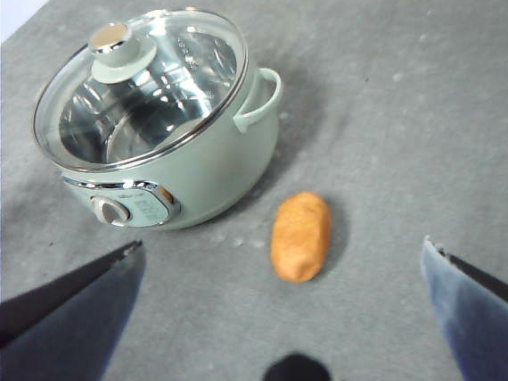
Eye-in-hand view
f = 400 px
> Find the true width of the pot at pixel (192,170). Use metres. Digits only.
0.234
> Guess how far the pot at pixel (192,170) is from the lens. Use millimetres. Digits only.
383
